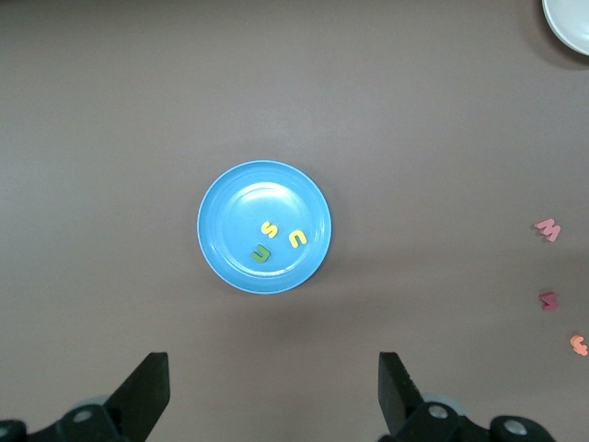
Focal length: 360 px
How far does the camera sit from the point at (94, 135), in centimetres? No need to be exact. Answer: 55 cm.
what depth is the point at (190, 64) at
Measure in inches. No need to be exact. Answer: Estimated at 21 in.
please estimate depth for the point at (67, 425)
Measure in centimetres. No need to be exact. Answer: Estimated at 10 cm.
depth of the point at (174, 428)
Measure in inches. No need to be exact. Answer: 23 in or so.
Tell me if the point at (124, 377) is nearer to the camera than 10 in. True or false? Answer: False.
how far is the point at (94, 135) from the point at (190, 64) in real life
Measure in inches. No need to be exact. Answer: 7 in
